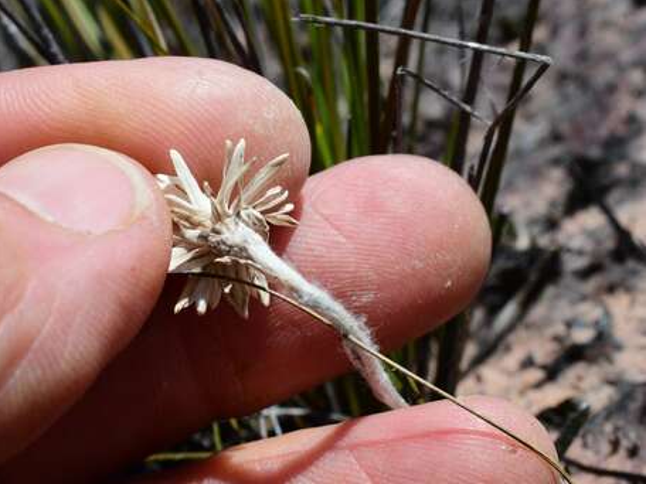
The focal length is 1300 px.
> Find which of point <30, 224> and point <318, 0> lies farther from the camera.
point <318, 0>
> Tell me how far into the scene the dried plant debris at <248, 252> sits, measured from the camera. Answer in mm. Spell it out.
ninety-one millimetres
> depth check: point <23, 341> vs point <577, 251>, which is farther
point <577, 251>
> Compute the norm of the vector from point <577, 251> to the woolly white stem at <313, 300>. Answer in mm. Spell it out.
thirty-eight millimetres
